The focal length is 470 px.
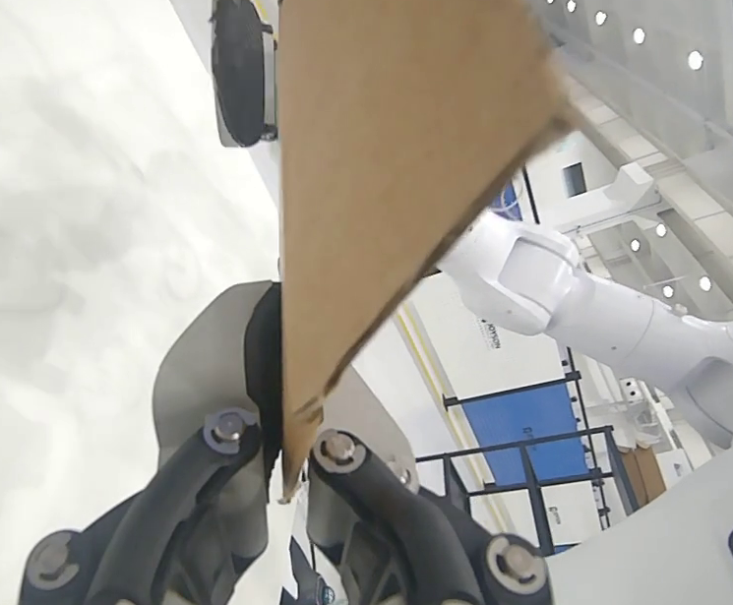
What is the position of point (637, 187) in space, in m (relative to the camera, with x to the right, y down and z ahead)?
(3.011, -1.284, 5.753)

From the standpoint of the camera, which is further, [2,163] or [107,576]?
[2,163]

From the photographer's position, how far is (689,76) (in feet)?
16.787

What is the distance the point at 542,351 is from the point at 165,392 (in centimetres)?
397.2

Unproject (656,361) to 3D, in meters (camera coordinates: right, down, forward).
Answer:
(0.308, 0.064, 0.544)

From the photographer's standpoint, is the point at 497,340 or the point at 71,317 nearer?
the point at 71,317

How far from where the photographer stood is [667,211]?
5.775m

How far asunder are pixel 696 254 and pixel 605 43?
2733 mm

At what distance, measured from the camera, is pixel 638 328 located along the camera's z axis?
53.3cm

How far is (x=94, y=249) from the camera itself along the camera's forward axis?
340 millimetres

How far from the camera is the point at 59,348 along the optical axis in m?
0.285

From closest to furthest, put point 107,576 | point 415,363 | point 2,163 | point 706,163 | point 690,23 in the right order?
1. point 107,576
2. point 2,163
3. point 415,363
4. point 690,23
5. point 706,163

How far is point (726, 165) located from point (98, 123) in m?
6.071

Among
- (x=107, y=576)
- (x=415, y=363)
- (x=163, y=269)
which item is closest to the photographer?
(x=107, y=576)

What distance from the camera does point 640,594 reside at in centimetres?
42.6

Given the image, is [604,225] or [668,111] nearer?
[668,111]

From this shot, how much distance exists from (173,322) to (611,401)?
4.843 meters

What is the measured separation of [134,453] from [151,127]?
1.065 feet

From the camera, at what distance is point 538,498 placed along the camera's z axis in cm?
197.6

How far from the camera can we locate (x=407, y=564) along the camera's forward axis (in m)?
0.070

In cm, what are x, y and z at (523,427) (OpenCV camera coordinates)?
(126.3, 101.1, 398.1)

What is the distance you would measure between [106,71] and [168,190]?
0.121 meters

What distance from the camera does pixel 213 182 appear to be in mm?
551
